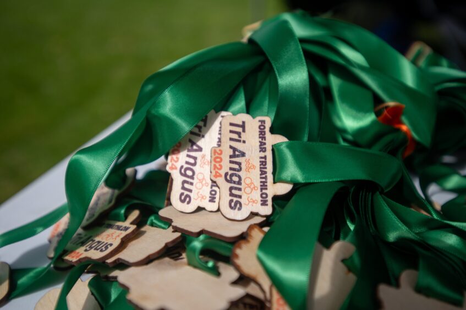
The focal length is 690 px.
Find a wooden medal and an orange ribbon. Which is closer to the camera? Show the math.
Wooden medal: pixel (208, 223), depth ≈ 40.5 cm
Orange ribbon: pixel (396, 122), depth ≈ 47.4 cm
Compare the depths: 40.5 < 47.4
Closer: wooden medal
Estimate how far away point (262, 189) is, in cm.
41.9
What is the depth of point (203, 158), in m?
0.440
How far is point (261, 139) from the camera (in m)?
0.436
